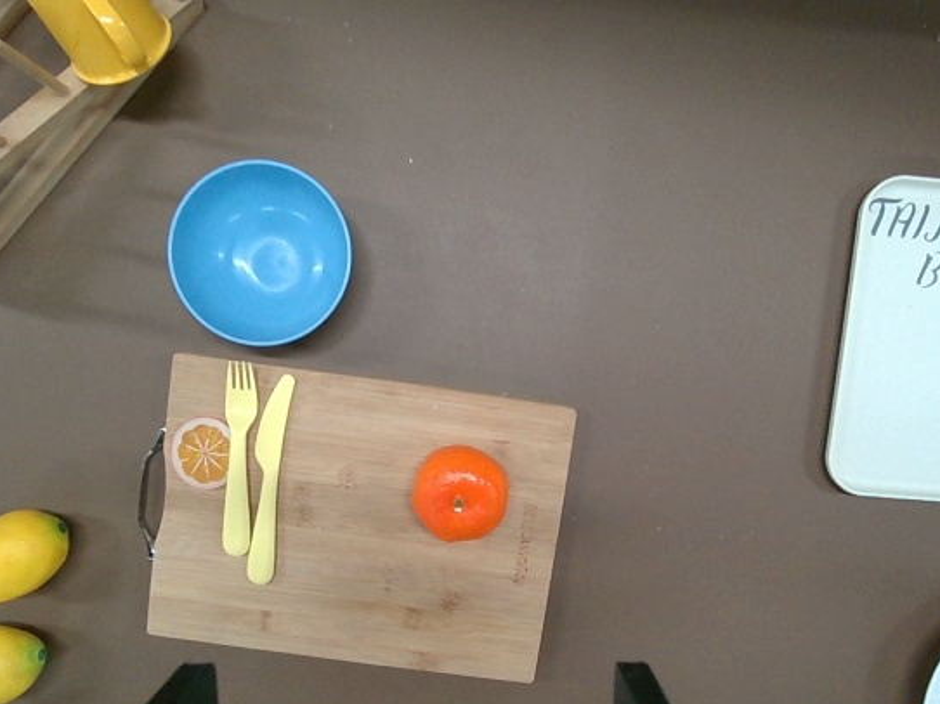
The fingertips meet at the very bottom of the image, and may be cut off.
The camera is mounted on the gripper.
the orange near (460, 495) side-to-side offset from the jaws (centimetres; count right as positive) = 1.0
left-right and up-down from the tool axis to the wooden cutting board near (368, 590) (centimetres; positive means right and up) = (-6.7, -11.2)
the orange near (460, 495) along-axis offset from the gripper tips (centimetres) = 33.3
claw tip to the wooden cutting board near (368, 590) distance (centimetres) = 41.1
